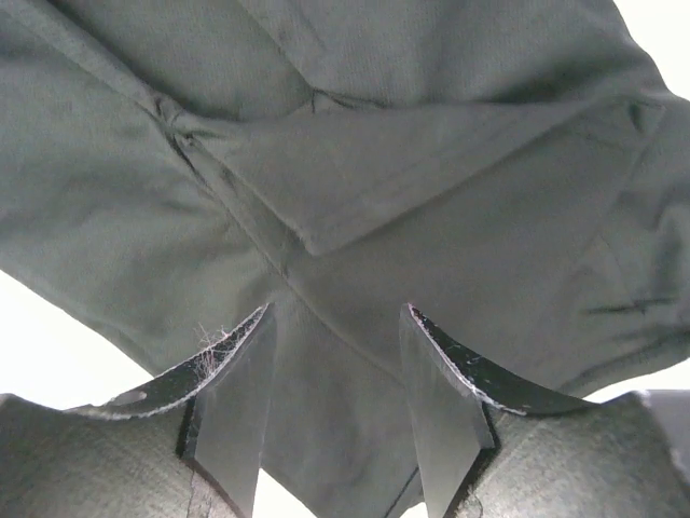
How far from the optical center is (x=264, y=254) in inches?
7.12

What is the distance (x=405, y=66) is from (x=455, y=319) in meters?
0.109

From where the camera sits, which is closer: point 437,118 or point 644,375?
point 437,118

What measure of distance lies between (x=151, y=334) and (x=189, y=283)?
0.108ft

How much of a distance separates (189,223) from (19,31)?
0.089 metres

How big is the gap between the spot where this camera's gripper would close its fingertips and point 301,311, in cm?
4.4

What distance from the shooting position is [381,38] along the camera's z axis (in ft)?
0.501

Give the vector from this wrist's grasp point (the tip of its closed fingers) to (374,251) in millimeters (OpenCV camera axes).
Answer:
(15, -24, 32)

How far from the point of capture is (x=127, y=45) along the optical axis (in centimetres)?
15.3

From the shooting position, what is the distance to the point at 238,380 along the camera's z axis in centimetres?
9.7

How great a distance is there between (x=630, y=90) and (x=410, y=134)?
85 mm

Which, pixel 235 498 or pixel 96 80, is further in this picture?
pixel 96 80

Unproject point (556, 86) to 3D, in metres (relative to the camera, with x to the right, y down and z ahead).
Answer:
(0.081, -0.065, 0.157)

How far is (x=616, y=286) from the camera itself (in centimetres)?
18.7

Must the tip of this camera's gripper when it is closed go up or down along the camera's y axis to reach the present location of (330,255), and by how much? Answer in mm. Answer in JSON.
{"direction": "up", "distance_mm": 23}

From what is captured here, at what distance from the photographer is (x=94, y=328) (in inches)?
7.60

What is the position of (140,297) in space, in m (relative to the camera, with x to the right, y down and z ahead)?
(-0.090, 0.017, 0.187)

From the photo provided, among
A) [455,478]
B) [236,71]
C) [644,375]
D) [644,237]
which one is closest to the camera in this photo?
[455,478]

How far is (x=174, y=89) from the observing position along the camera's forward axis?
15.9 cm

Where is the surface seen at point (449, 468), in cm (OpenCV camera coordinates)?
(2.2, 4.2, 8.5)

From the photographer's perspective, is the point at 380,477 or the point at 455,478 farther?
the point at 380,477

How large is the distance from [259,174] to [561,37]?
12.4 centimetres

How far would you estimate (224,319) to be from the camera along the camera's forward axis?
0.191m

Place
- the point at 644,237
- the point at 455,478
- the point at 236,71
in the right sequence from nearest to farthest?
the point at 455,478, the point at 236,71, the point at 644,237

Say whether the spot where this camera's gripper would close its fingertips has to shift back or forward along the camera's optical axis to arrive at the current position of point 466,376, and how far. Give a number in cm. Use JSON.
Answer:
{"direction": "back", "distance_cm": 6.2}

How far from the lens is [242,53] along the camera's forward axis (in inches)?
6.08

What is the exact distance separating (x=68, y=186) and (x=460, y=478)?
0.178 m
